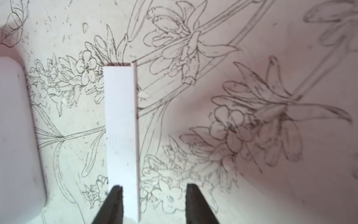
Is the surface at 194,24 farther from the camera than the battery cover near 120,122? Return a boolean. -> False
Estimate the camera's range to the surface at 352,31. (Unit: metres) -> It's about 0.086 m away.
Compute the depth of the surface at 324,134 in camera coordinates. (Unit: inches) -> The depth is 3.9 in.
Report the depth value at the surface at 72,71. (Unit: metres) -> The camera is 0.146 m from the surface at 72,71.
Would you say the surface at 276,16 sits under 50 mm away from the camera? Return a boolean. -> False
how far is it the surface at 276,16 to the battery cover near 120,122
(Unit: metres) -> Approximately 0.102 m.
